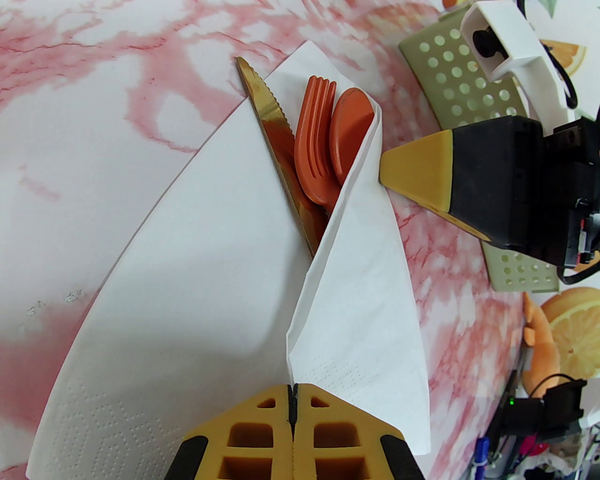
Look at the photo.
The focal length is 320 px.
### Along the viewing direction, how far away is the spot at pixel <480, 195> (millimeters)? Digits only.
114

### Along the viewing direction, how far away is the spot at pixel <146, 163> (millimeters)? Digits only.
79

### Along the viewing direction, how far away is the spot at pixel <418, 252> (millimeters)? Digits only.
173

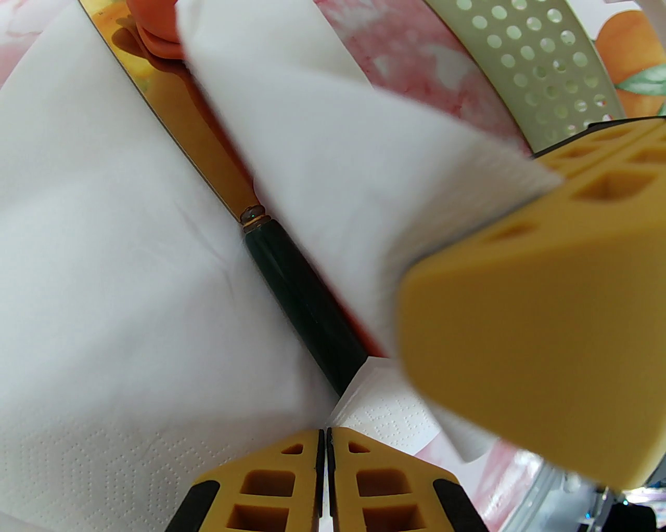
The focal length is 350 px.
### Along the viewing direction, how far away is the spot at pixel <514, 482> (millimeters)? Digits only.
171

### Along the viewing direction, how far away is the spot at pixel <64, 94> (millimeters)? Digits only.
61

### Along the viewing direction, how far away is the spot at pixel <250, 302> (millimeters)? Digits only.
87

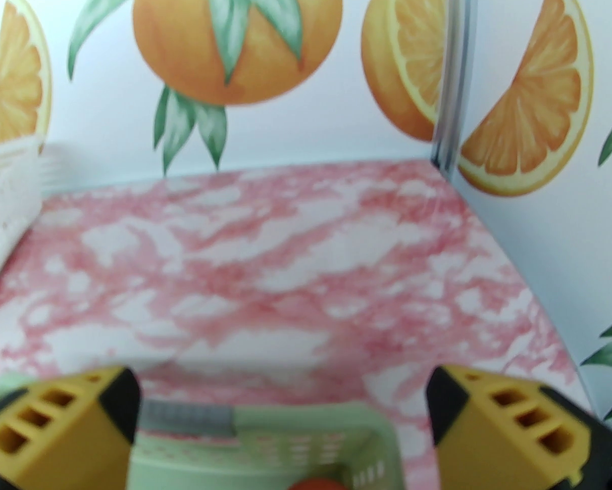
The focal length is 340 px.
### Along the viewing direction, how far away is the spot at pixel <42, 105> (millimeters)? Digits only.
338

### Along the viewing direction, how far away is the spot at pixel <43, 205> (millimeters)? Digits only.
377

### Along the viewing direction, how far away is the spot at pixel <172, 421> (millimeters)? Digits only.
115

